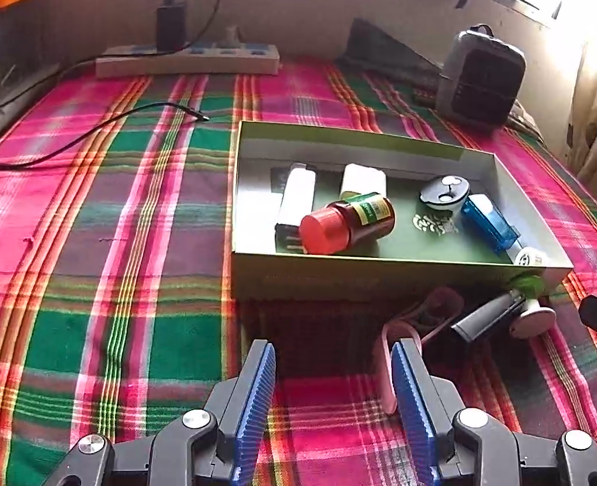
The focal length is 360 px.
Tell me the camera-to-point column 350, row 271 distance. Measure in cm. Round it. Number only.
19

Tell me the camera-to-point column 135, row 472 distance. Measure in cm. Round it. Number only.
6

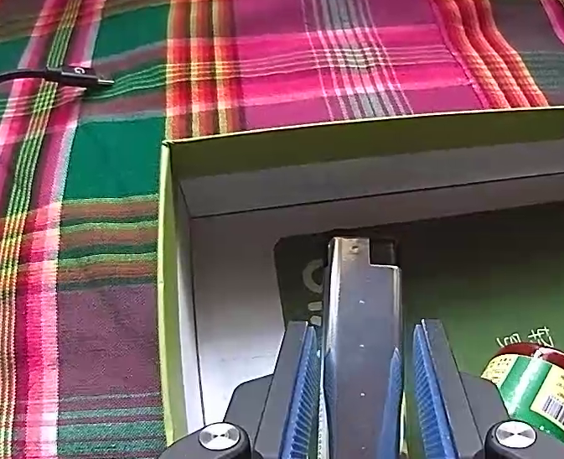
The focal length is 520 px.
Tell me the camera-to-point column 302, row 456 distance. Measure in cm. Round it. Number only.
9

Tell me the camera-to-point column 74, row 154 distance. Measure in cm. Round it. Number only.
18

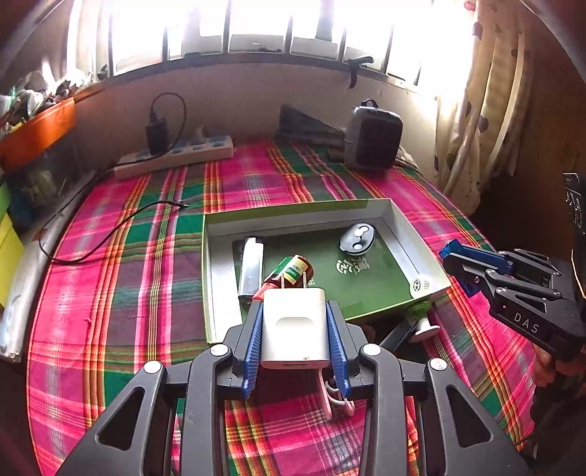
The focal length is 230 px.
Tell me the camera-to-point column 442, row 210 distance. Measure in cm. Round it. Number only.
37

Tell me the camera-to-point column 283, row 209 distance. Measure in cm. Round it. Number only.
26

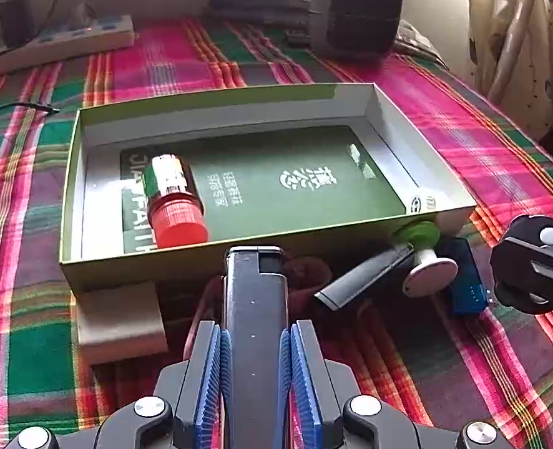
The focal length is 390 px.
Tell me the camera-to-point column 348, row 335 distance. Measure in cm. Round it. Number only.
19

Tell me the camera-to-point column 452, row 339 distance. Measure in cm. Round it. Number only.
19

